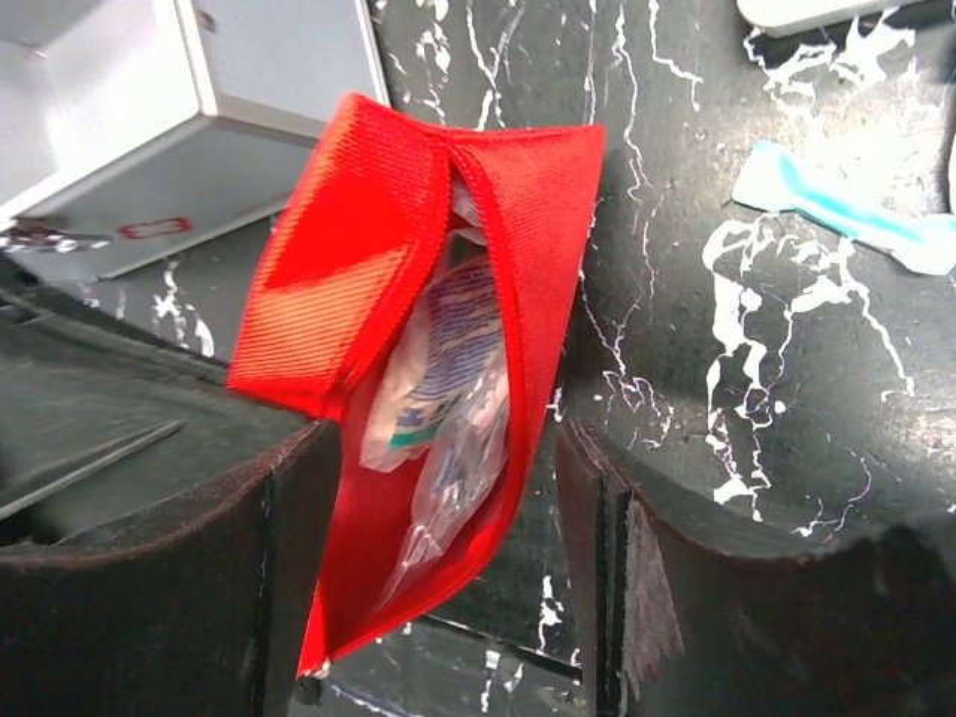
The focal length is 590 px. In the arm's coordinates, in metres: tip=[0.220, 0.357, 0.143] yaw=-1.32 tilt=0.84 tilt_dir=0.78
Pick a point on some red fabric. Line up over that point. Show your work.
Red fabric: at (350, 257)
Where the gripper would land: (589, 358)
Gap right in the image ≈ -0.008 m
Gap up in the image ≈ 0.043 m
Image right, in the arm's axes = (cos(yaw), sin(yaw)) = (cos(-1.32), sin(-1.32)) = (0.248, -0.969)
Image up, in the arm's axes = (-sin(yaw), cos(yaw)) = (0.969, 0.248)
Move = gap right * image right + gap up * image up = -0.008 * (0.248, -0.969) + 0.043 * (0.969, 0.248) = (0.040, 0.018) m
Target = tip + move = (0.220, 0.357) + (0.040, 0.018) = (0.260, 0.375) m
Distance to move = sqrt(0.040^2 + 0.018^2) = 0.044 m
Lined up to begin with (within 0.02 m)? 0.044 >= 0.02, so no
